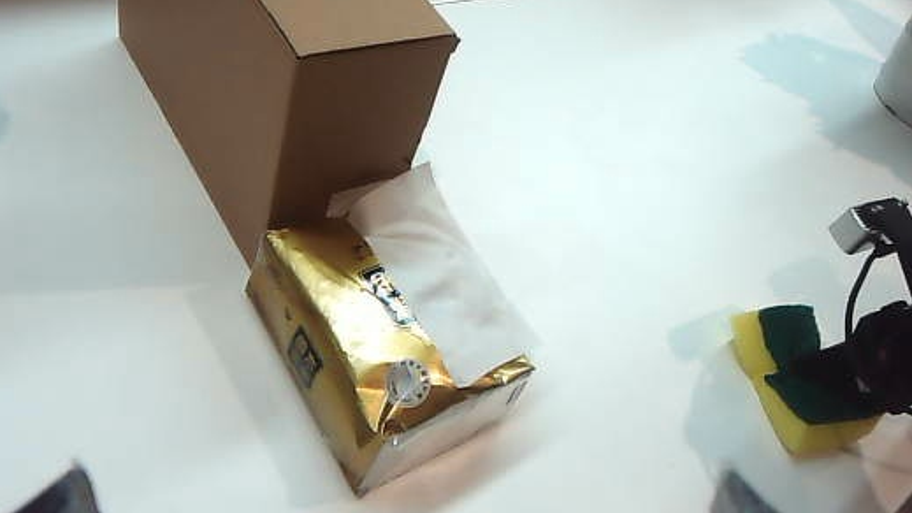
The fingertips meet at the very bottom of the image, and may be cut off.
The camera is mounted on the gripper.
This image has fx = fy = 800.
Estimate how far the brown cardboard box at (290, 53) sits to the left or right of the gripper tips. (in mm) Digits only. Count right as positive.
-79
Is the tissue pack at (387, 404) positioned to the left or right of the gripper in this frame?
left
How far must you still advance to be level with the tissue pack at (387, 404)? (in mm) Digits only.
217
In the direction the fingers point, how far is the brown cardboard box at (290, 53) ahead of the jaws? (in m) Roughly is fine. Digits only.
0.28
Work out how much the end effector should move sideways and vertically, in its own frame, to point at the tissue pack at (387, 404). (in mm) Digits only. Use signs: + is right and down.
(-37, 200)
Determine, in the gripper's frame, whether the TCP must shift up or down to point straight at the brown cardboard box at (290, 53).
down
